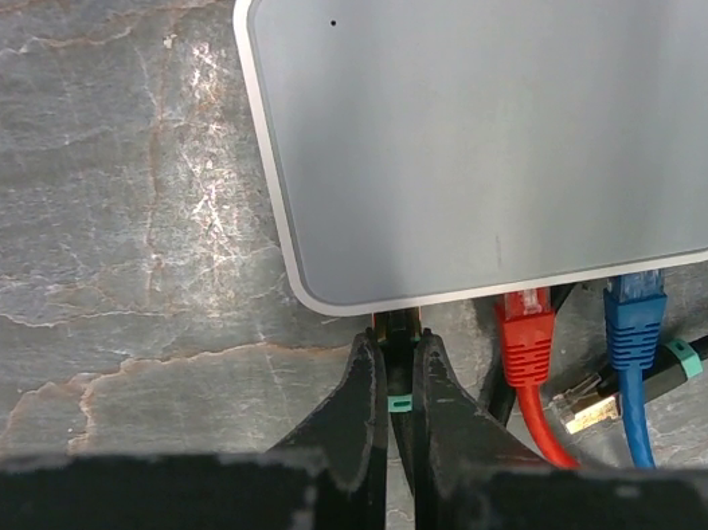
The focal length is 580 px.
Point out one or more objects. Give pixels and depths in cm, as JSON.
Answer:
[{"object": "red plug", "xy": [524, 332], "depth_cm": 14.0}, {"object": "blue plug", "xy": [634, 321], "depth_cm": 14.0}, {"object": "gold-tipped plug", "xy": [586, 407], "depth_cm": 16.2}, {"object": "switch port", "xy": [398, 315], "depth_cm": 13.6}, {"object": "stone-grey table", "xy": [36, 220], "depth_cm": 14.5}]

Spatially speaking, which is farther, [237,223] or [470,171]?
[237,223]

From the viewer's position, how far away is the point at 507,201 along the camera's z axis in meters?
0.12

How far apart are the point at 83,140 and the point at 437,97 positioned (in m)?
0.08

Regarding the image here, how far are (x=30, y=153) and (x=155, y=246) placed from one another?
0.03m

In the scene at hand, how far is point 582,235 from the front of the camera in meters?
0.12

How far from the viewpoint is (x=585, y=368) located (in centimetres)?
16.9

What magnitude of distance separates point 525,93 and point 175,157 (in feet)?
0.27

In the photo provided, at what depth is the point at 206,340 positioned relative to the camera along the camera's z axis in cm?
15.9

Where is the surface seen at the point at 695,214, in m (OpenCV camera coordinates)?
(0.075, -0.011, 0.121)

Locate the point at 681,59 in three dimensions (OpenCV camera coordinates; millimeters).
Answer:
(64, -40, 107)

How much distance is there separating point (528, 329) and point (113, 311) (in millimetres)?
105

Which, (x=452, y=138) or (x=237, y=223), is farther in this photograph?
(x=237, y=223)

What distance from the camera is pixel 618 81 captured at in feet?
0.35

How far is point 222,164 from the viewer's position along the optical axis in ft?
0.47

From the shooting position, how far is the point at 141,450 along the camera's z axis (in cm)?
17.1

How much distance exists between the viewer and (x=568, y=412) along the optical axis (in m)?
0.17
